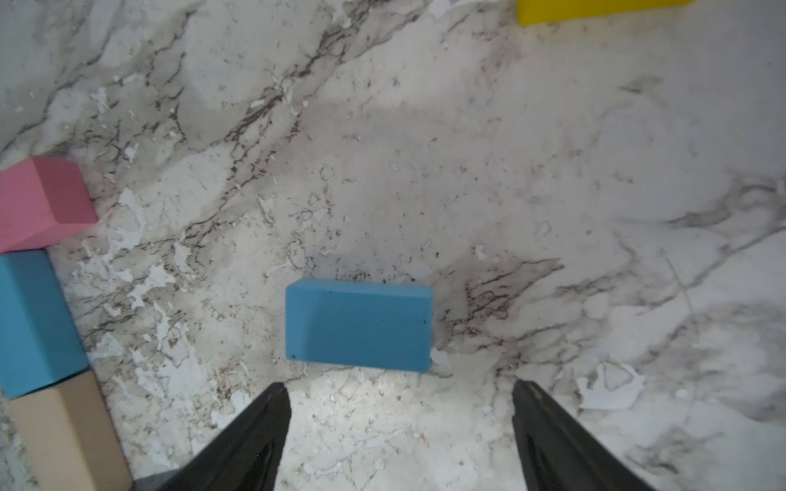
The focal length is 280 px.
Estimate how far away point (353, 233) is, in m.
0.117
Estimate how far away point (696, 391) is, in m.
0.109
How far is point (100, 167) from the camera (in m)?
0.126
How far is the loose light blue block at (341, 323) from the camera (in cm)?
10.5
